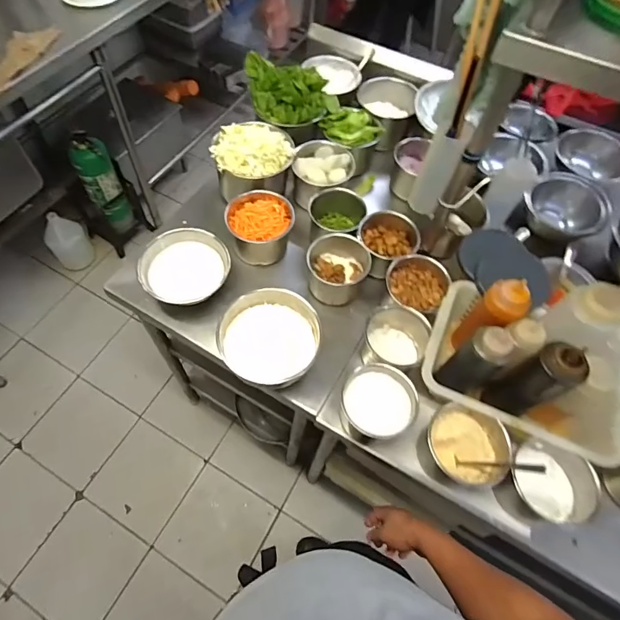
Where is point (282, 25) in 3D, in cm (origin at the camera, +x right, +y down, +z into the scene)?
(-15.7, -155.7, 223.8)

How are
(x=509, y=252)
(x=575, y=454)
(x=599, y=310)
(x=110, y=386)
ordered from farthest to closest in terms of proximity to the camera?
(x=110, y=386) > (x=509, y=252) > (x=575, y=454) > (x=599, y=310)

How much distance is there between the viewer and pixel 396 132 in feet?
3.456

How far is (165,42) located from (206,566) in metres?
2.401

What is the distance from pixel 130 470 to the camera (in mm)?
1464

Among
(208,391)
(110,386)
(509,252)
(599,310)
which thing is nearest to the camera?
(599,310)

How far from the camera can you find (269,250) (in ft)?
2.933

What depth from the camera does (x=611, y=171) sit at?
107.1cm

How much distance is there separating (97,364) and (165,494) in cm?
57.6

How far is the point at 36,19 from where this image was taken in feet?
5.077

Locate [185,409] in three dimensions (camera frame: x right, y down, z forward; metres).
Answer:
(-0.482, 0.381, 1.570)

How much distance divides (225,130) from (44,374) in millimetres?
1397

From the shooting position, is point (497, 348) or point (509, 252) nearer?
point (497, 348)

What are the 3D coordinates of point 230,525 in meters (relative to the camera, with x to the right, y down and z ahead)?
(-0.281, 0.749, 1.442)

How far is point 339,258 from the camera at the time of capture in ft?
2.852

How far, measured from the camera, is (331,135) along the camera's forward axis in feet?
3.158

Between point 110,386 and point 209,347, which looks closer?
point 209,347

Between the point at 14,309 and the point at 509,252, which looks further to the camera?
the point at 14,309

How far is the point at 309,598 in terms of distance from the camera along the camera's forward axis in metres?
0.367

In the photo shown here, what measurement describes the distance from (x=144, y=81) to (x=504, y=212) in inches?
83.72

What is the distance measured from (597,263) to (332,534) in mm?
1158

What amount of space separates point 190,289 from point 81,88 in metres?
1.024

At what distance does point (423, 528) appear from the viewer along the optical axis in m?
0.668
